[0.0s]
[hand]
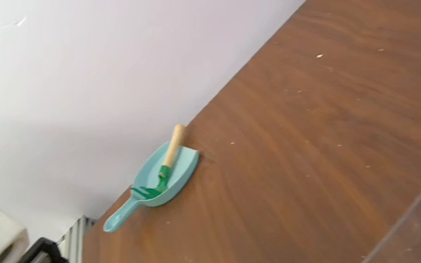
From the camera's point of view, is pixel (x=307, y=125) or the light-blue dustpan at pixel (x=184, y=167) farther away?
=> The light-blue dustpan at pixel (x=184, y=167)
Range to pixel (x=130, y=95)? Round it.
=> 0.68m
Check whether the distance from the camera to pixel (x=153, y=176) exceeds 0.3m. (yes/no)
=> Yes
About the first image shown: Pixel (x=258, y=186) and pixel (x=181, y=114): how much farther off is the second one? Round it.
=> 0.26m
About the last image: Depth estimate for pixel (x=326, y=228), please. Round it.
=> 0.37m
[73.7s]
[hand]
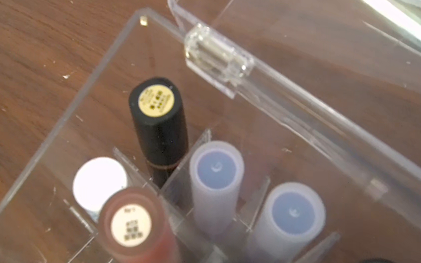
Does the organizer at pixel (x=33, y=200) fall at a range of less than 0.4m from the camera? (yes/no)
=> Yes
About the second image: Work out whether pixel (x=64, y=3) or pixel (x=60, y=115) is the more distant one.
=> Pixel (x=64, y=3)
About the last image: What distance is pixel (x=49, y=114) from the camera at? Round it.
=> 0.22m
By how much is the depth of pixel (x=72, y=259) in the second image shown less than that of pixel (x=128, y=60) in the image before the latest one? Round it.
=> 0.48m
